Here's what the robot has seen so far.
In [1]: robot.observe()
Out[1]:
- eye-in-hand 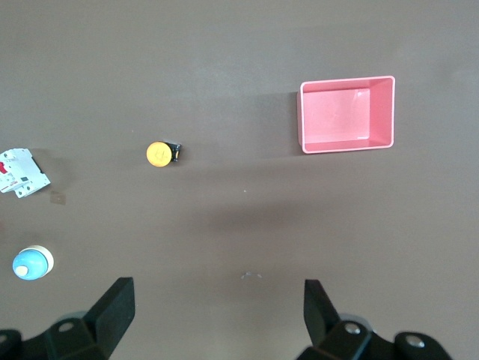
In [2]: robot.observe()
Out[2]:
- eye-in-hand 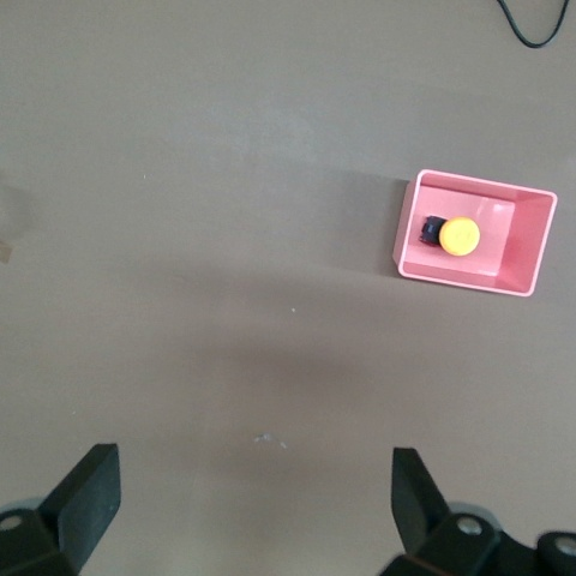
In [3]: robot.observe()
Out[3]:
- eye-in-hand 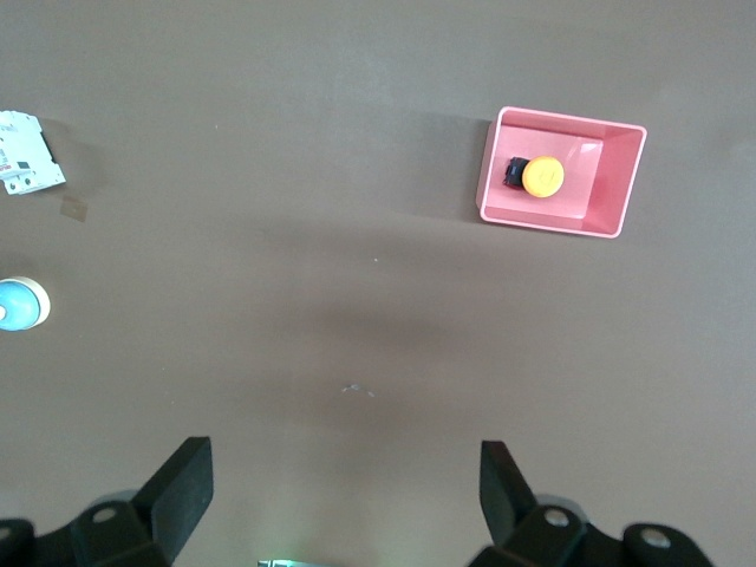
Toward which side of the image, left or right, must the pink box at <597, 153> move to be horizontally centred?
left

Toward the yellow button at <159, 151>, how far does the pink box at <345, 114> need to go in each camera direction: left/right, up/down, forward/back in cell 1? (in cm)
left: 31.3 / down: 7.3 / back: 6.2

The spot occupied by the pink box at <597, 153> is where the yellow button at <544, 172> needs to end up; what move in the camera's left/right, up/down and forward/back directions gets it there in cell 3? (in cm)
right: 8.5 / up: 4.0 / forward: 7.4

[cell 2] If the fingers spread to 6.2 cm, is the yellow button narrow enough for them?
yes

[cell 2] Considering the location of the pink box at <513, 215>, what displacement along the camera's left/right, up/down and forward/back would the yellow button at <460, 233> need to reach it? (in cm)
right: 8.9 / up: 3.0 / forward: 7.6

